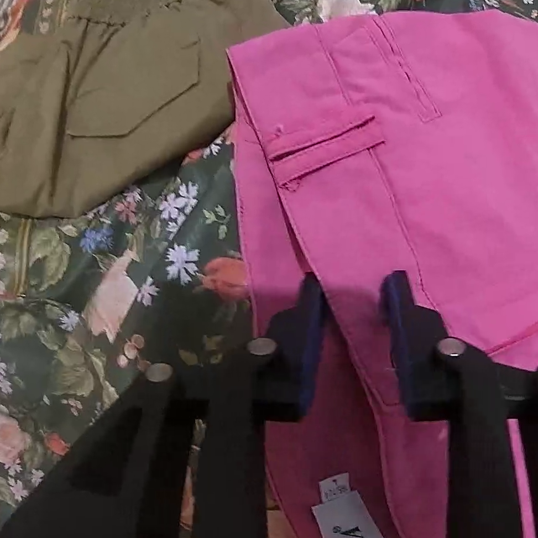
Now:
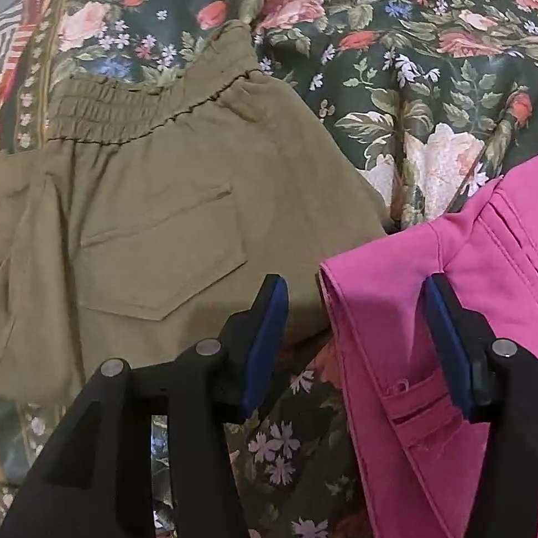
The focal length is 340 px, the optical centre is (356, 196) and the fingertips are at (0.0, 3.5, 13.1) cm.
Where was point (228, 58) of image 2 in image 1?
out of view
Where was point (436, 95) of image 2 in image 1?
out of view
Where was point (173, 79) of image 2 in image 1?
out of view
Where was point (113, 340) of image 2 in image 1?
[87, 159]
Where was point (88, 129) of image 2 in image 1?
[99, 14]
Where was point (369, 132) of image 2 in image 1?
[301, 5]
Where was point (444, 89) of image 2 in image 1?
out of view
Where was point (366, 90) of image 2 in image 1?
out of view
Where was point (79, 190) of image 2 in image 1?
[84, 57]
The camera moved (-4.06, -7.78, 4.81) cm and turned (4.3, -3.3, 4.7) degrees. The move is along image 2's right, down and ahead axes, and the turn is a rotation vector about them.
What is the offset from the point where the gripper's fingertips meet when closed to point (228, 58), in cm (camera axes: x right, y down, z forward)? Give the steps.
Same point in image 1: out of view, so can't triangulate
Estimated depth ≈ 18.7 cm
Right of the camera ≈ -7.9 cm
Down from the camera ≈ -8.6 cm
Offset = (right, down, depth) - fingertips = (-7.9, -8.6, 18.7) - (0.0, 3.5, 13.1) = (-7.9, -12.1, 5.6) cm
Would the fingertips close on that exact spot? no
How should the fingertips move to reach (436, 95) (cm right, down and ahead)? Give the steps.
Same point in image 1: out of view, so can't triangulate
Estimated depth ≈ 14.5 cm
Right of the camera ≈ 3.6 cm
Down from the camera ≈ -4.6 cm
Offset = (right, down, depth) - fingertips = (3.6, -4.6, 14.5) - (0.0, 3.5, 13.1) = (3.6, -8.1, 1.4) cm
Would the fingertips close on that exact spot? no
